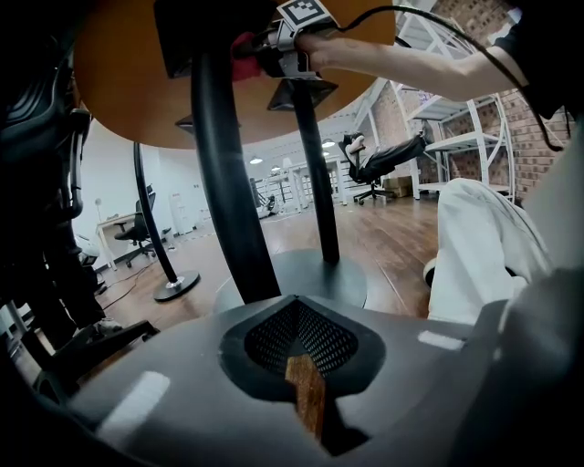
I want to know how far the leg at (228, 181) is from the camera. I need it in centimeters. 18.1 cm
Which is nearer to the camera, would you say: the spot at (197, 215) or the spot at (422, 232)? The spot at (422, 232)
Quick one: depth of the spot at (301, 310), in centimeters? 9.5 cm
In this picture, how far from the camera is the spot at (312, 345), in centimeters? 8.2 cm
